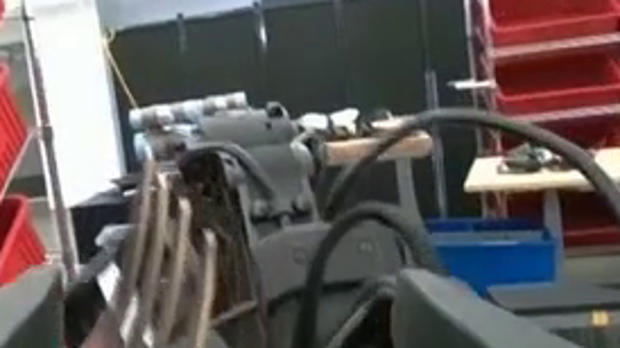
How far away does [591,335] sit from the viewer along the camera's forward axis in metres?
2.512

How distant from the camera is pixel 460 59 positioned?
16.312 ft

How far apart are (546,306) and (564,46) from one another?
1764 millimetres

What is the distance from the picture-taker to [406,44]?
4.985 m

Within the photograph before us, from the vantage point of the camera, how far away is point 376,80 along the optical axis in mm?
4996

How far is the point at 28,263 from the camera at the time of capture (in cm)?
199.8

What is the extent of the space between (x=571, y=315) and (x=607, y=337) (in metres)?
0.124

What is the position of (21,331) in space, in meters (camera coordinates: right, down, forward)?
(-0.032, 0.017, 0.076)

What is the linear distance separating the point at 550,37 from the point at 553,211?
3.031 ft

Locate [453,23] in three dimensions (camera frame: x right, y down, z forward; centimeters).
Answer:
(88.2, -96.8, 497.4)

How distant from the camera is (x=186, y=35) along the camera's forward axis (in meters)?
5.078

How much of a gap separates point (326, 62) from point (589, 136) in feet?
5.591

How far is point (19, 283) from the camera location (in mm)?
91

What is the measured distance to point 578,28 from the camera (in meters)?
3.971

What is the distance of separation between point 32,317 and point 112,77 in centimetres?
528.9

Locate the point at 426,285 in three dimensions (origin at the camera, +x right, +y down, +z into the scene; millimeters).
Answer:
(15, 15, 104)

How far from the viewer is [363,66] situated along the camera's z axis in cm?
499.8

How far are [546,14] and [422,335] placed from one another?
4147 mm
